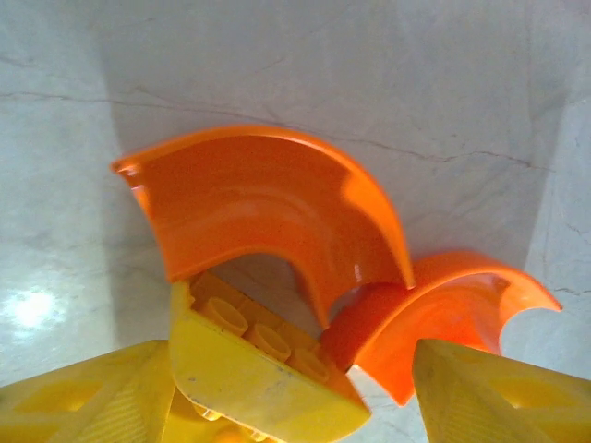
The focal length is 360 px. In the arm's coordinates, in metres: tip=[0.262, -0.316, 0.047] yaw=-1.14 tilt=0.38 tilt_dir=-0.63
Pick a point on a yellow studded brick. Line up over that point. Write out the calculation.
Yellow studded brick: pixel (249, 365)
Spot straight below the gripper: (293, 359)
Offset right in the picture ~ -0.013 m
Offset up in the picture ~ 0.004 m
Picture right, in the arm's axes = (cos(yaw), sin(yaw)) = (cos(-1.14), sin(-1.14)) = (0.418, -0.909)
Picture up, in the arm's axes = (-sin(yaw), cos(yaw)) = (0.909, 0.418)
Move = offset right * picture right + offset up * picture up = -0.013 * (0.418, -0.909) + 0.004 * (0.909, 0.418) = (-0.002, 0.013) m
Goal = tip + move = (0.262, -0.316) + (-0.002, 0.013) = (0.260, -0.303) m
Length of the move = sqrt((-0.002)**2 + 0.013**2) = 0.013 m
Lined up before moving (within 0.02 m)? 0.013 < 0.02, so yes
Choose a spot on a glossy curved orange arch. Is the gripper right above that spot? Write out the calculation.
Glossy curved orange arch: pixel (267, 203)
Spot straight below the gripper: (293, 359)
Offset right in the picture ~ -0.002 m
Offset up in the picture ~ 0.038 m
Picture right, in the arm's axes = (cos(yaw), sin(yaw)) = (cos(-1.14), sin(-1.14)) = (0.418, -0.909)
Picture up, in the arm's axes = (-sin(yaw), cos(yaw)) = (0.909, 0.418)
Move = offset right * picture right + offset up * picture up = -0.002 * (0.418, -0.909) + 0.038 * (0.909, 0.418) = (0.034, 0.018) m
Goal = tip + move = (0.262, -0.316) + (0.034, 0.018) = (0.296, -0.298) m
Length of the move = sqrt(0.034**2 + 0.018**2) = 0.038 m
Lined up (within 0.02 m)? 0.038 >= 0.02, so no
